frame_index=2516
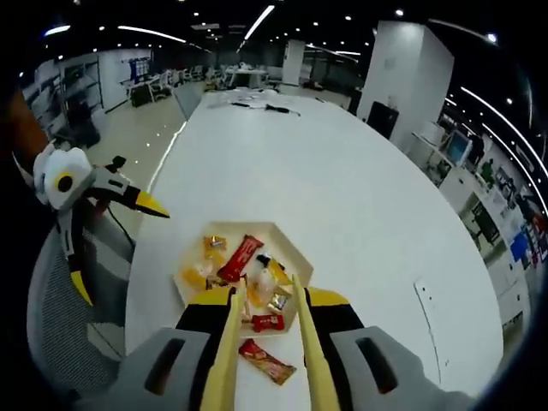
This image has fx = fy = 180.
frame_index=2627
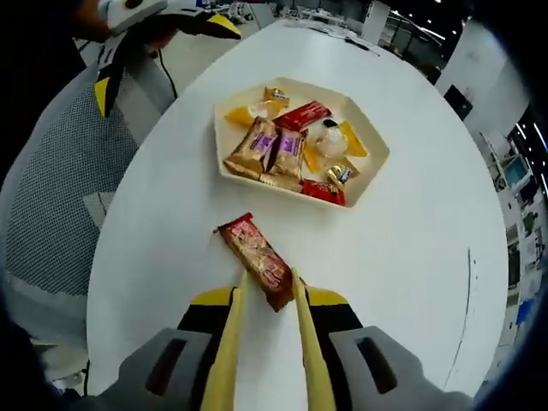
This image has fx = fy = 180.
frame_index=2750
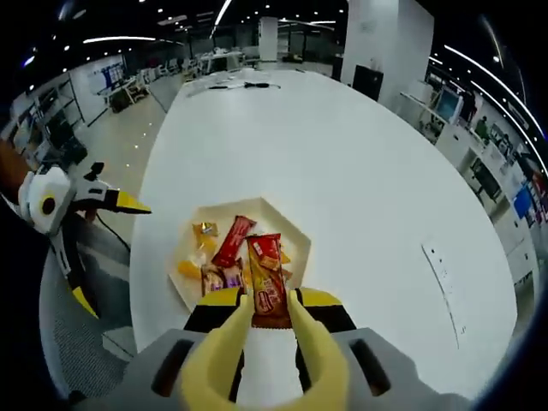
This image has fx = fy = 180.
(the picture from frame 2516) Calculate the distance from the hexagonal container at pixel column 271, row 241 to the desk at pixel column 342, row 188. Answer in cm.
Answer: ~28.3 centimeters.
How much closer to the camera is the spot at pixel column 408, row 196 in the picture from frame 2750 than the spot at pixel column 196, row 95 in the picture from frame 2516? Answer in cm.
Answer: 60.2 centimeters.
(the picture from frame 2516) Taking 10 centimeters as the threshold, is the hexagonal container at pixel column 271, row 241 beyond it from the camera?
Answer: Yes.
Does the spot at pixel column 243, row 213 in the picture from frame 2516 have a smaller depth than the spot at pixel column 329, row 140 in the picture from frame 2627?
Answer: No.
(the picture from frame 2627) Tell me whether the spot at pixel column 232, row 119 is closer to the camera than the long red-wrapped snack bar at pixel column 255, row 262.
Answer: No.
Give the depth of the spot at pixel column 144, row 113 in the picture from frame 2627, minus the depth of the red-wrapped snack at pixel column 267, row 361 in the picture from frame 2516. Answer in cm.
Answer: 4.2 centimeters.
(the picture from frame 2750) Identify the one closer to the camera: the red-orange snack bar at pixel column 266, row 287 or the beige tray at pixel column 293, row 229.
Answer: The red-orange snack bar.
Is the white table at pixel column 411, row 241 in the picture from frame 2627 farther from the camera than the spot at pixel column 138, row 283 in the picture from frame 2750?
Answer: No.
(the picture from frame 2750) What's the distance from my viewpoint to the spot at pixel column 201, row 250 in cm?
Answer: ~25.9 centimeters.
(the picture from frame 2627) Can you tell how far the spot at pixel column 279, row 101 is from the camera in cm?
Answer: ~21.6 centimeters.
